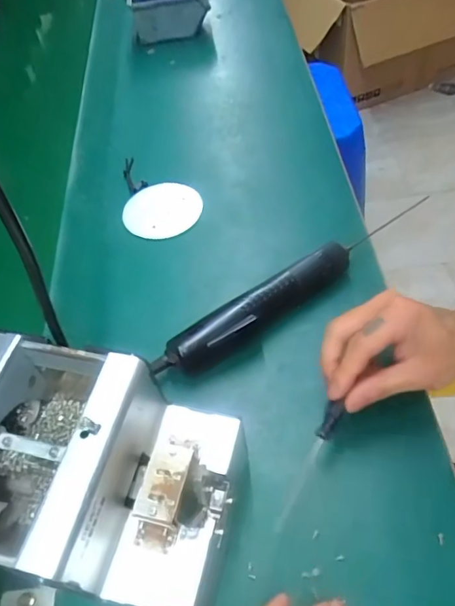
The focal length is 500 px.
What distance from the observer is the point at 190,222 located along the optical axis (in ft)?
1.950

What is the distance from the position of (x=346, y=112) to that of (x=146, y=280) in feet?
2.333

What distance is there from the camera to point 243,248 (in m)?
0.570

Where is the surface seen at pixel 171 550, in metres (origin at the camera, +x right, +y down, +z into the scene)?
(-0.033, 0.146, 0.293)

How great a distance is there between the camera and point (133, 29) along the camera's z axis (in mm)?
872

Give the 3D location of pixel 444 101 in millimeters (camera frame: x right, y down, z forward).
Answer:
(914, -852, 2075)

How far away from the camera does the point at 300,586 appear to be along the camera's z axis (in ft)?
1.133

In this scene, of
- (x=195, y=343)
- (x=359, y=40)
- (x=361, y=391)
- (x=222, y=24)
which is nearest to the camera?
(x=361, y=391)

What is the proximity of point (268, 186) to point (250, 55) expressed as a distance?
0.336 meters

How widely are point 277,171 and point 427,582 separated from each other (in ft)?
1.549

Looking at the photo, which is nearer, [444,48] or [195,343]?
[195,343]

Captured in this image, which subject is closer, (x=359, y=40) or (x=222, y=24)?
(x=222, y=24)

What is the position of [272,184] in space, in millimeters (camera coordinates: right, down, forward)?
(56, -149, 626)

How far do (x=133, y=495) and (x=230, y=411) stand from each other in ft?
0.427

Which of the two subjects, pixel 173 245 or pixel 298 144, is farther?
pixel 298 144

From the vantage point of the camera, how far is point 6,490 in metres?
0.360

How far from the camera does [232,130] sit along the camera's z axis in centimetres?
70.5

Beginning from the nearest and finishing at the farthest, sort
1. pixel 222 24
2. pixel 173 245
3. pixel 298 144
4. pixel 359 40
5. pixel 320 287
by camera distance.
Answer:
1. pixel 320 287
2. pixel 173 245
3. pixel 298 144
4. pixel 222 24
5. pixel 359 40

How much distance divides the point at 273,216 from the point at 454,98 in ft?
6.215

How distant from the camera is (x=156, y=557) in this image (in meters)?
0.291

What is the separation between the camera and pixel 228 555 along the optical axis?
363 mm

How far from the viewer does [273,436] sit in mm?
417

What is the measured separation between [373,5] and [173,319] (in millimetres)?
1736
